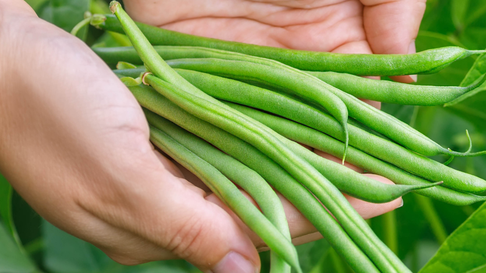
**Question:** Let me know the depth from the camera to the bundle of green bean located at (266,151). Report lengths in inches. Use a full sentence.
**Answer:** In camera coordinates, the bundle of green bean located at (266,151) has a depth of 12.4 inches.

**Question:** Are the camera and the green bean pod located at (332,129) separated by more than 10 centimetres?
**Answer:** Yes

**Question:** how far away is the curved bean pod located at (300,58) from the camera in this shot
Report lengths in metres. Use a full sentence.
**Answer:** In camera coordinates, the curved bean pod located at (300,58) has a depth of 0.341 metres.

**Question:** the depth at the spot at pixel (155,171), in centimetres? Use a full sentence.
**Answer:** The z-distance from the camera to the spot at pixel (155,171) is 30.0 centimetres.

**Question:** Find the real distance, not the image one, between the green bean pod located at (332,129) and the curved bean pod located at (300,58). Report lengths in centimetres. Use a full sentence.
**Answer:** The segment joining the green bean pod located at (332,129) and the curved bean pod located at (300,58) has a length of 3.4 centimetres.

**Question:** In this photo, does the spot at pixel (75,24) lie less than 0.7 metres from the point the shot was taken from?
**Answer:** Yes

